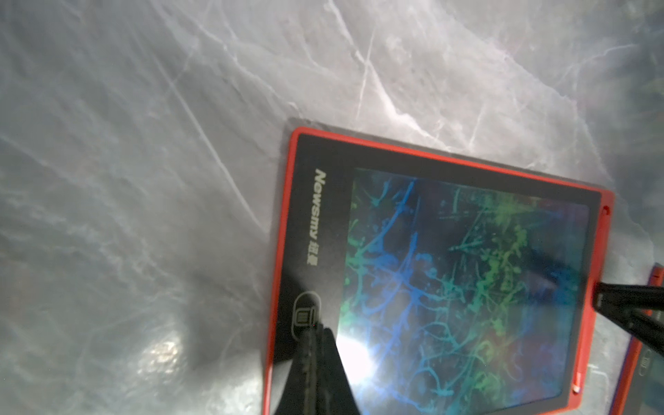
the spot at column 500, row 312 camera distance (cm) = 13.0
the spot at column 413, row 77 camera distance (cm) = 10.8
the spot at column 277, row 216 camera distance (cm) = 9.4
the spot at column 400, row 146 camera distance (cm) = 10.7
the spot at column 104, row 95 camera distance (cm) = 7.6
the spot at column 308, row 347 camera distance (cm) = 8.1
